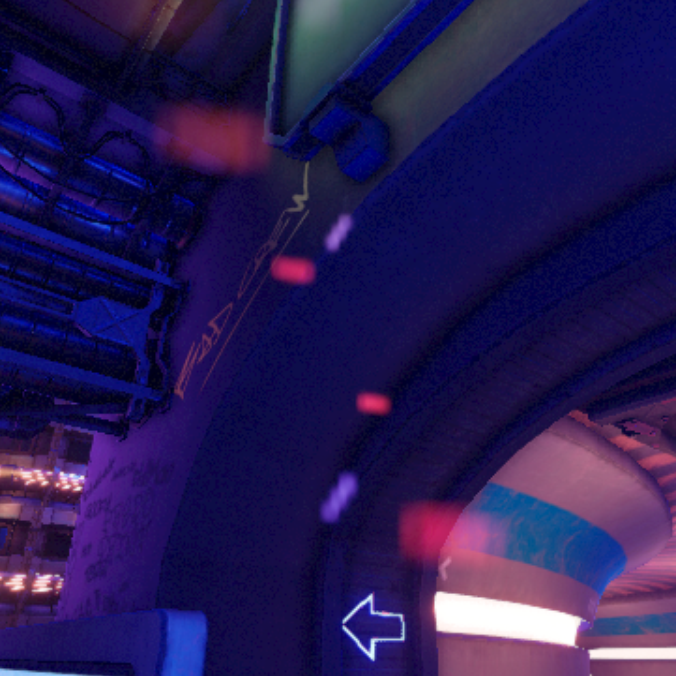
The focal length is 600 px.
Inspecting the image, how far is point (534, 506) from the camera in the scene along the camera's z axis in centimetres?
1289

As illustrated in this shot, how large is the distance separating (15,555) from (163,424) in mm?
22581

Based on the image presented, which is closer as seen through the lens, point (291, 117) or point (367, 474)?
point (291, 117)

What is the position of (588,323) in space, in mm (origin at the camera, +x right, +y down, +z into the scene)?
(3507, -204, 8374)

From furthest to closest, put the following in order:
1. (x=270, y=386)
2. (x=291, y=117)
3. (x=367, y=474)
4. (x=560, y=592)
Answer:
1. (x=560, y=592)
2. (x=367, y=474)
3. (x=270, y=386)
4. (x=291, y=117)

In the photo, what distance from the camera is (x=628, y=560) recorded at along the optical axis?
20049 millimetres

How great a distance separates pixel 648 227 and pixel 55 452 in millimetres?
29709

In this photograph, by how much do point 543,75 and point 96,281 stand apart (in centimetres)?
780

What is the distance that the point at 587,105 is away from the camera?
5.98 meters

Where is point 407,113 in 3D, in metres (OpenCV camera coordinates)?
(0.78, -2.54, 6.81)

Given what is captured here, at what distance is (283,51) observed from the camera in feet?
28.9

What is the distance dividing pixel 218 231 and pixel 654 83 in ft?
23.4

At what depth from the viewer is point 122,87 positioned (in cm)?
1010

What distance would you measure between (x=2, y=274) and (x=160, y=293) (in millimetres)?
2447

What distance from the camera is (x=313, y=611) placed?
9.33 meters

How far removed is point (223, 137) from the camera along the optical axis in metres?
11.2

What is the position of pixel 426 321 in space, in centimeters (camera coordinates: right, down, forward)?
(127, -24, 865)

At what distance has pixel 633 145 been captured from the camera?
641 centimetres

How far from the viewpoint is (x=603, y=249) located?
7.21 meters

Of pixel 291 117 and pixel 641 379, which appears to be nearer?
pixel 291 117

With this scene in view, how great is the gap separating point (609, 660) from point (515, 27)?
162 feet

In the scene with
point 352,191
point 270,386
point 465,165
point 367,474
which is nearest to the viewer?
point 465,165

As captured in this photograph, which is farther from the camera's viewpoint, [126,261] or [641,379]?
[126,261]
